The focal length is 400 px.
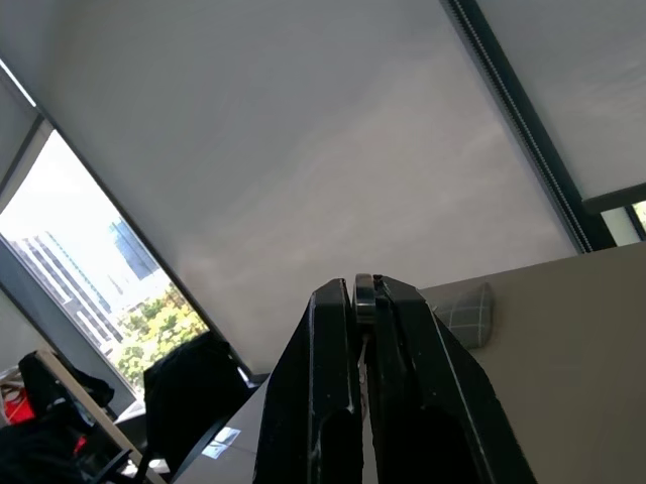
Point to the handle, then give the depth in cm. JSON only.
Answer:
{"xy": [365, 291], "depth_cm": 8.4}

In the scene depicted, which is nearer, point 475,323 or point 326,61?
point 475,323

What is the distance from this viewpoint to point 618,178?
0.615m

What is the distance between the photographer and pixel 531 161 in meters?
0.680

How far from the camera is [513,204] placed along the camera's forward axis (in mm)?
742

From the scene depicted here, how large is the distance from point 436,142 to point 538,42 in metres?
0.231

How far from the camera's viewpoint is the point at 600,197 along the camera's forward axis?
0.640 meters

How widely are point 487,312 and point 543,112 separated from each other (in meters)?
0.340

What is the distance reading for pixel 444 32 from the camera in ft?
2.146

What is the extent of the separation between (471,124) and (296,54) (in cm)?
37.1

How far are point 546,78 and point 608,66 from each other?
75 millimetres

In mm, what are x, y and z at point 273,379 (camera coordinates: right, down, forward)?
(-7, 23, 68)

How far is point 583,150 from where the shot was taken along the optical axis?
2.042 feet

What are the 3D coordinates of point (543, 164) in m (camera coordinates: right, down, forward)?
(0.373, -0.131, 0.663)

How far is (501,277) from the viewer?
0.606m

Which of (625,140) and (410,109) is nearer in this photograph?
(625,140)

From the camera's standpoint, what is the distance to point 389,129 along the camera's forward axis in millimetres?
797
